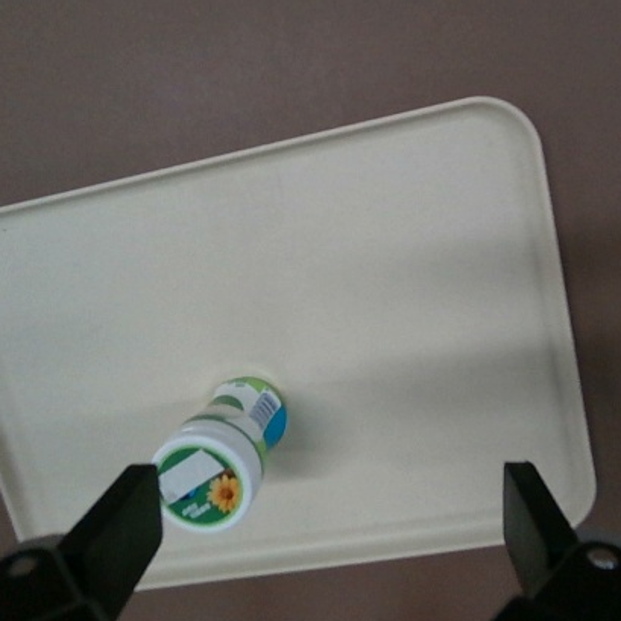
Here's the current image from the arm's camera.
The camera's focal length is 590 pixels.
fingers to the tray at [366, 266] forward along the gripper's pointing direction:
193 millimetres
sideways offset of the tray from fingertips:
right: 6 millimetres
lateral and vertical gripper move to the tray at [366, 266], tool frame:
right: 6 millimetres, then up: 29 millimetres
